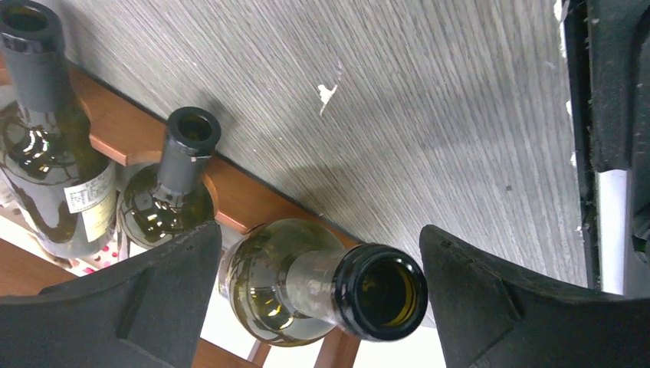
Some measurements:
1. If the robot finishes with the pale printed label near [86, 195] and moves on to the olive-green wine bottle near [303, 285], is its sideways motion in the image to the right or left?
Right.
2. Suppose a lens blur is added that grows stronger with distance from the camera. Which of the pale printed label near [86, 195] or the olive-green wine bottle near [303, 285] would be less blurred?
The olive-green wine bottle.
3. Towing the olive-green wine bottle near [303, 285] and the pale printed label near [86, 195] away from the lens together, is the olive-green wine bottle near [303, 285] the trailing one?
Yes.
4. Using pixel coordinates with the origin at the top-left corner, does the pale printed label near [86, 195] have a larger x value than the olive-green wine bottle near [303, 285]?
No.
